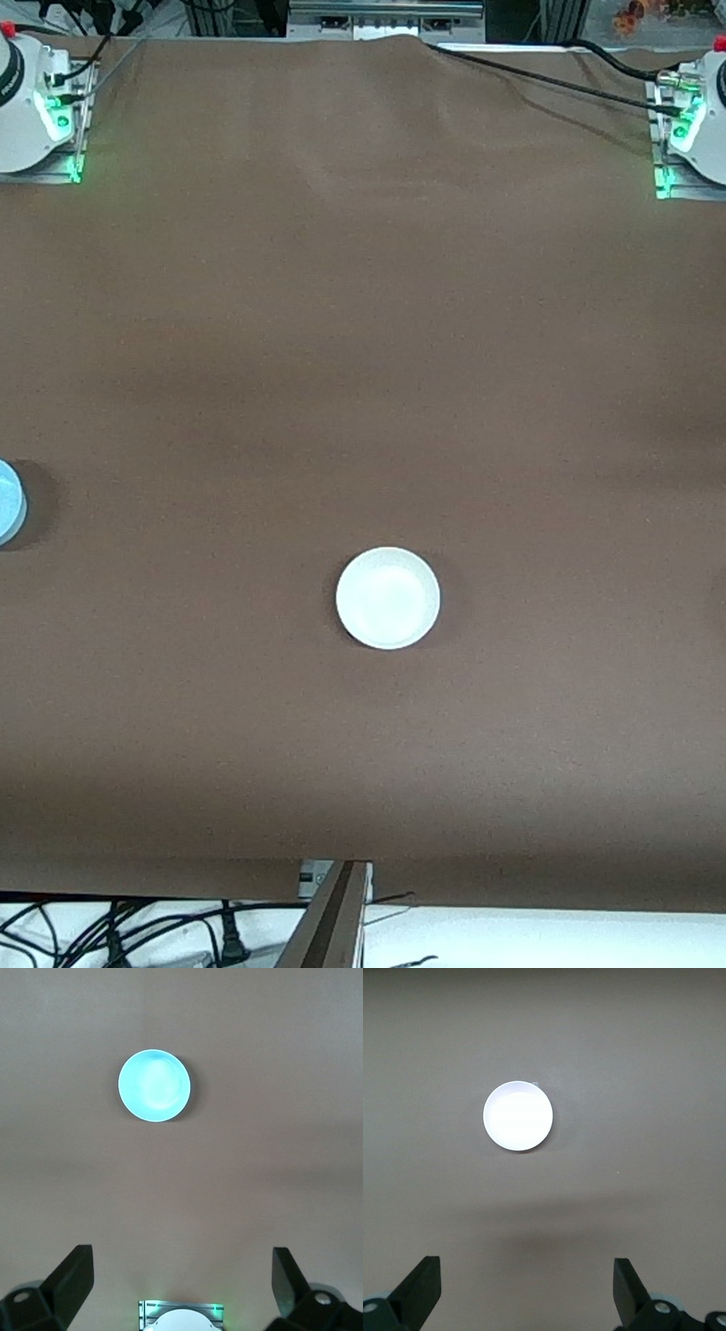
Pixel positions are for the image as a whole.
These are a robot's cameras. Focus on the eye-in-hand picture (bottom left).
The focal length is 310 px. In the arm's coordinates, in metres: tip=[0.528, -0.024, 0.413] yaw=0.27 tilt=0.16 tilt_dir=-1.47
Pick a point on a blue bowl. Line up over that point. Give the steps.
Blue bowl: pixel (155, 1085)
Where the gripper would land: (203, 1114)
Offset right in the image: about -0.086 m
Offset up in the image: about 0.055 m
Image right, in the arm's axes = (cos(yaw), sin(yaw)) = (cos(0.27), sin(0.27)) = (0.964, 0.267)
Image up, in the arm's axes = (-sin(yaw), cos(yaw)) = (-0.267, 0.964)
Move = offset right * image right + offset up * image up = -0.086 * (0.964, 0.267) + 0.055 * (-0.267, 0.964) = (-0.098, 0.030) m
Goal = tip + move = (0.528, -0.024) + (-0.098, 0.030) = (0.430, 0.006) m
Length of the move = sqrt((-0.098)^2 + 0.030^2) = 0.102 m
Lined up before moving (within 0.02 m)? 0.102 >= 0.02, so no
